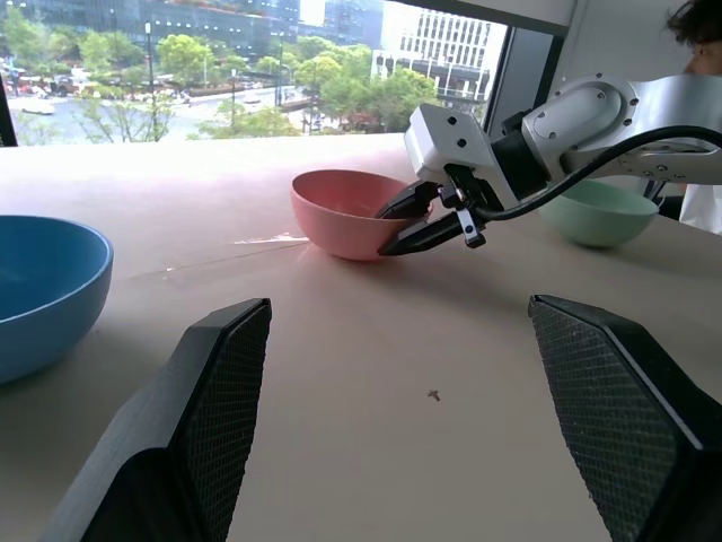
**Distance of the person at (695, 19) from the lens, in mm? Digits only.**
858

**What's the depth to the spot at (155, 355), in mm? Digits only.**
265

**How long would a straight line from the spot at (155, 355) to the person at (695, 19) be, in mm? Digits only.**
1106

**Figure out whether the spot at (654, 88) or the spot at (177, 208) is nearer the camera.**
spot at (654, 88)

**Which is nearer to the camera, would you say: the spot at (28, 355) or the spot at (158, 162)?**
spot at (28, 355)

